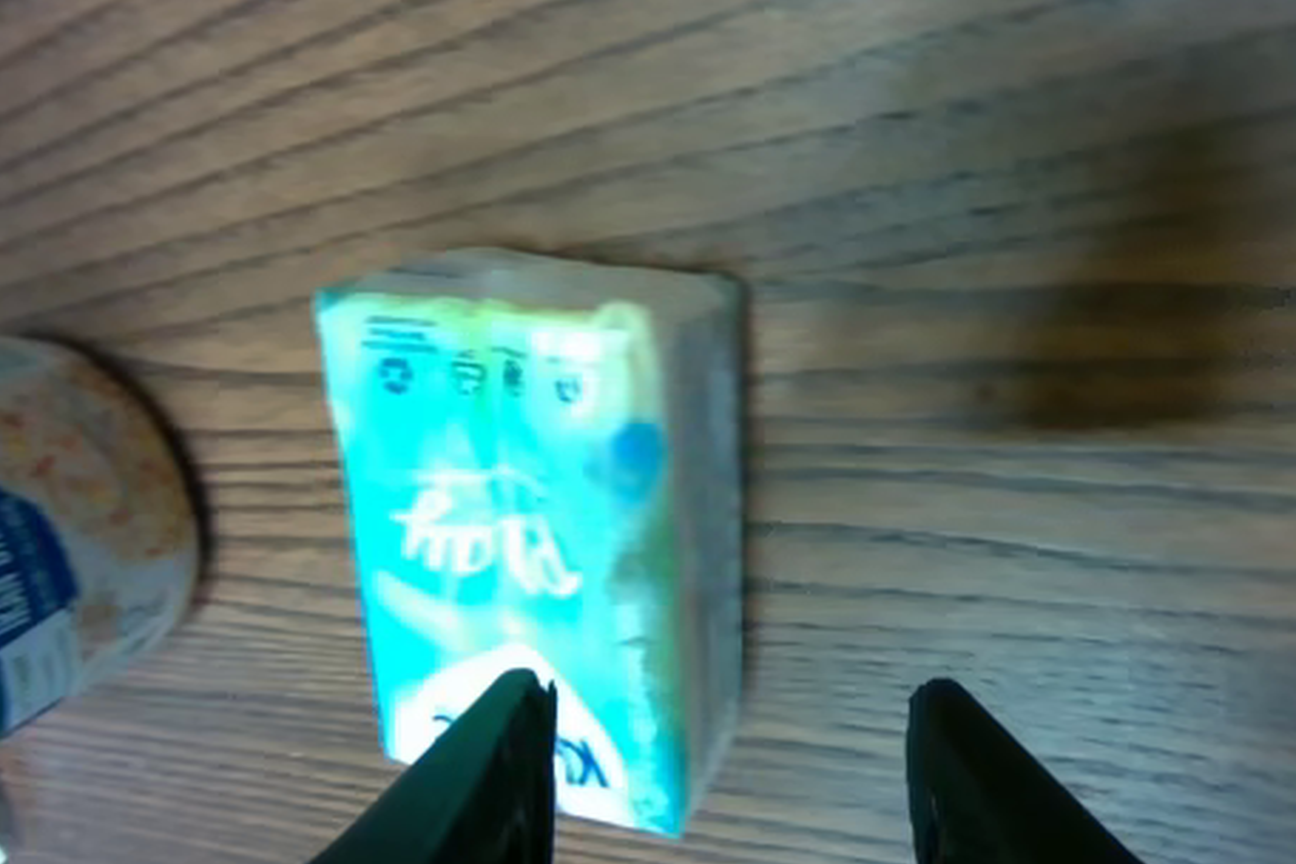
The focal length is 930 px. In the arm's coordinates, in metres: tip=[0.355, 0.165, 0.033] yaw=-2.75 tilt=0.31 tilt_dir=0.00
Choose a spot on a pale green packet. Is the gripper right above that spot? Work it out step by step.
Pale green packet: pixel (532, 373)
Going straight down, the gripper lands at: (839, 543)
Offset right in the picture ≈ -0.032 m
Offset up in the picture ≈ 0.030 m
Picture right, in the arm's axes = (cos(yaw), sin(yaw)) = (cos(-2.75), sin(-2.75)) = (-0.924, -0.382)
Picture up, in the arm's axes = (-sin(yaw), cos(yaw)) = (0.382, -0.924)
Move = offset right × picture right + offset up × picture up = -0.032 × (-0.924, -0.382) + 0.030 × (0.382, -0.924) = (0.041, -0.015) m
Goal = tip + move = (0.355, 0.165) + (0.041, -0.015) = (0.396, 0.150) m
Distance to move = √(0.041² + (-0.015)²) = 0.044 m
Lined up (within 0.02 m)? 0.044 ≥ 0.02, so no
